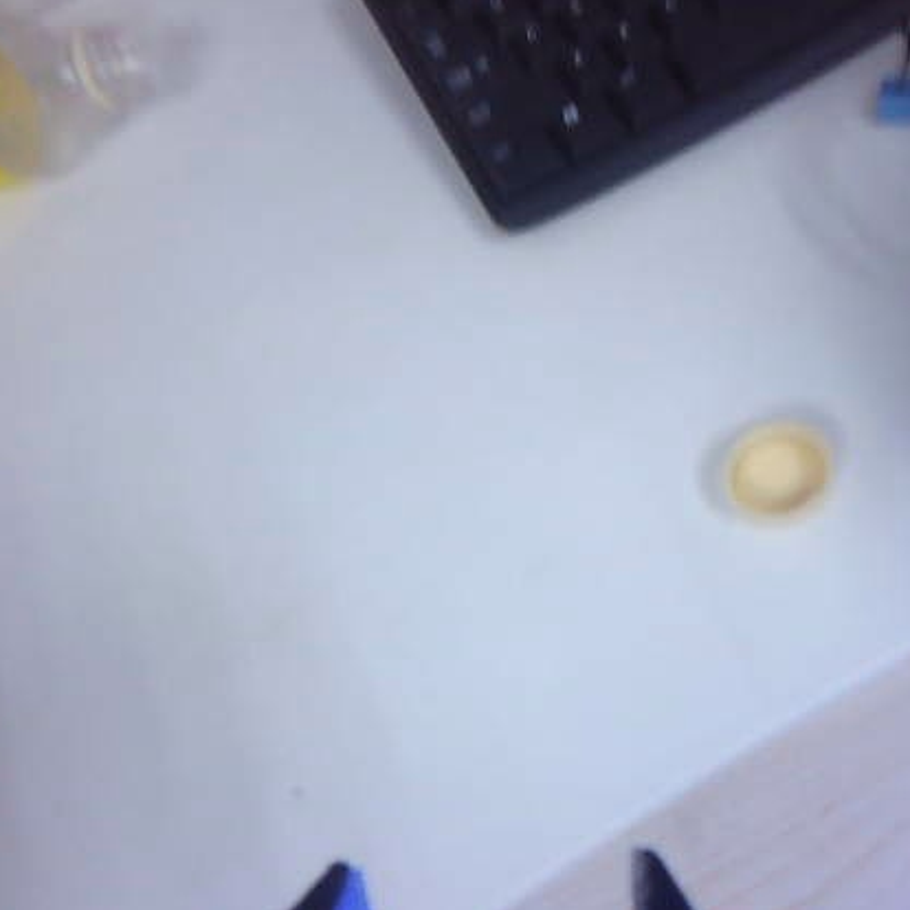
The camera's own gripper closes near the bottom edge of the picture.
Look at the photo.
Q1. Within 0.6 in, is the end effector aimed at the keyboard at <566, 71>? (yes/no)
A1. no

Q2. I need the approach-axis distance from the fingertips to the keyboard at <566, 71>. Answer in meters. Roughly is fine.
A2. 0.32 m

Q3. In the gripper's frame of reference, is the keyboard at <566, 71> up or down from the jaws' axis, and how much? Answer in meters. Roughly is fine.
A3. 0.04 m up

